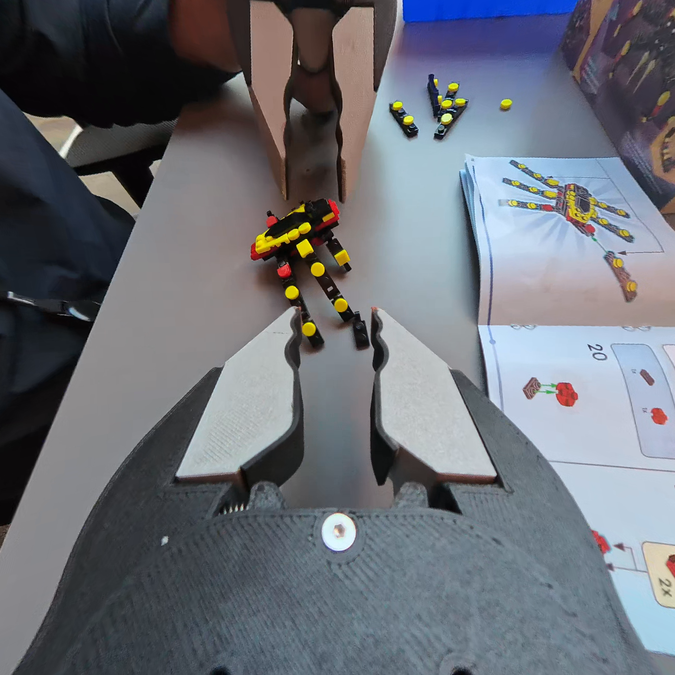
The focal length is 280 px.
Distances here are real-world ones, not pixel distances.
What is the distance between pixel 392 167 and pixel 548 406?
201 mm

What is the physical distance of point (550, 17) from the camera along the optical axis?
0.269 meters

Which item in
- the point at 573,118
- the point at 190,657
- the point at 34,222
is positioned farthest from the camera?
the point at 34,222

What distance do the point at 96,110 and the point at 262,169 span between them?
23.2cm

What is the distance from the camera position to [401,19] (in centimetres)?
31.1

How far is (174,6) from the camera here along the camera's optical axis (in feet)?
0.800

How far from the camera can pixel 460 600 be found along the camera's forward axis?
4.2cm

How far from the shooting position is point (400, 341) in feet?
0.353

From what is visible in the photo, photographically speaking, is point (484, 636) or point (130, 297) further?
point (130, 297)

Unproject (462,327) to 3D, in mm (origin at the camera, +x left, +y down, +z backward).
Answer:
(-74, -6, -166)

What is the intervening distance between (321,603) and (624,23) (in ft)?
1.106

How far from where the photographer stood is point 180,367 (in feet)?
0.609

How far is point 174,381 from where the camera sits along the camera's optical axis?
18.2cm

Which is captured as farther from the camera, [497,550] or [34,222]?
[34,222]

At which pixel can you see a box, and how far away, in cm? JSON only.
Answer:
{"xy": [628, 84], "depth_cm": 18.3}

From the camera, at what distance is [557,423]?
137 millimetres

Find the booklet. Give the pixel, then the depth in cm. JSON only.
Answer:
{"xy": [570, 292], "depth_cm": 15.2}

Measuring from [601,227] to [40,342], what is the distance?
40.6cm

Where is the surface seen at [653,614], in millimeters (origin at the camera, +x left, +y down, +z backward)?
(-121, 106, -109)
